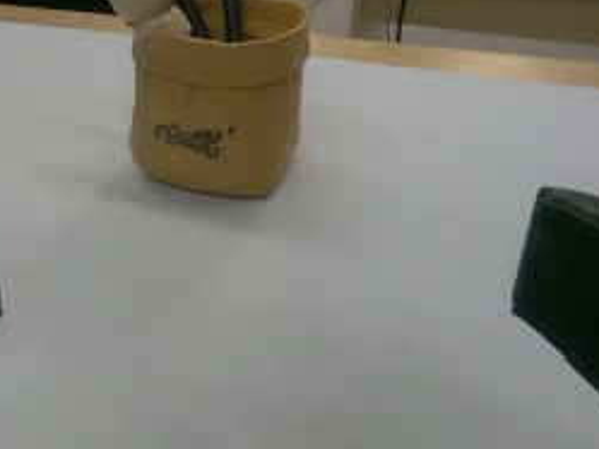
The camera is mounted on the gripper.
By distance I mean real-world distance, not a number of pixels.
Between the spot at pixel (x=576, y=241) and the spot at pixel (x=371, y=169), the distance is 203 mm.
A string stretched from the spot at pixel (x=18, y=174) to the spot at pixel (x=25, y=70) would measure 145 mm.
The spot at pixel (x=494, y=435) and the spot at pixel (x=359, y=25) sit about 1521 mm from each other.
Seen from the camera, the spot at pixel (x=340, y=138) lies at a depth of 301 mm.
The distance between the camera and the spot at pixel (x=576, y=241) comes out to 76 mm.
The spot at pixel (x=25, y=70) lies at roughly 359 mm from the camera.
